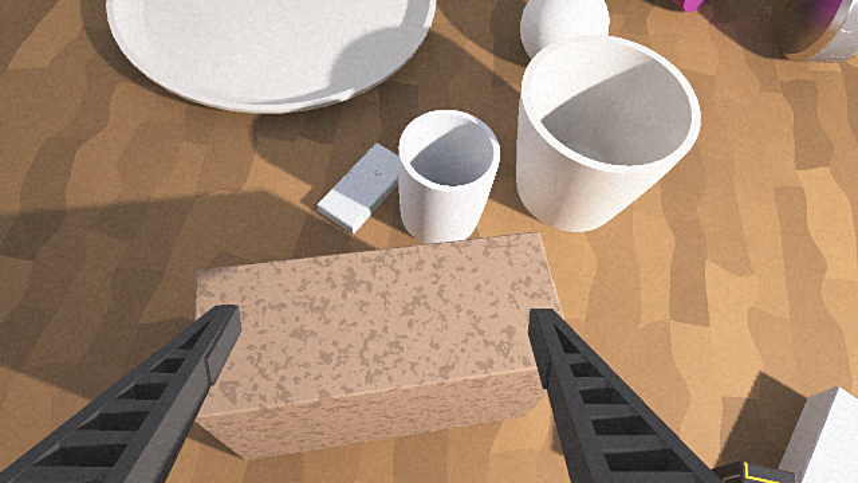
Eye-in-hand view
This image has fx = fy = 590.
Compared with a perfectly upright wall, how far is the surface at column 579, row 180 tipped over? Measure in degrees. 8
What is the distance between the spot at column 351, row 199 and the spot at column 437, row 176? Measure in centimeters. 5.3
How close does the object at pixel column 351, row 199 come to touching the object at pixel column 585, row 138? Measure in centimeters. 6.2
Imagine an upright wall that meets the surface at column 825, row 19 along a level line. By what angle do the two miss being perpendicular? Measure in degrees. 90
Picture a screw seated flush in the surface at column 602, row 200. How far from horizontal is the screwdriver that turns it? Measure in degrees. 9
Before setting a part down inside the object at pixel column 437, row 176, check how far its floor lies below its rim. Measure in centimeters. 5.7
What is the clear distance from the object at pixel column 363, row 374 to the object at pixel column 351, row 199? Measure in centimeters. 5.8
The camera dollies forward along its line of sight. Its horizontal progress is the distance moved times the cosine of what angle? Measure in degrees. 61
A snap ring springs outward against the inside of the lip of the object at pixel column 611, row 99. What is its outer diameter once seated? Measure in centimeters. 8.1
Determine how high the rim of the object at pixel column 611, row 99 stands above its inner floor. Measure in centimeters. 7.1
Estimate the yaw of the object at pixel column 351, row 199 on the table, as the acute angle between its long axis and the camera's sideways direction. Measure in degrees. 55
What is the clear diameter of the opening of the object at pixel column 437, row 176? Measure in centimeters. 4.4
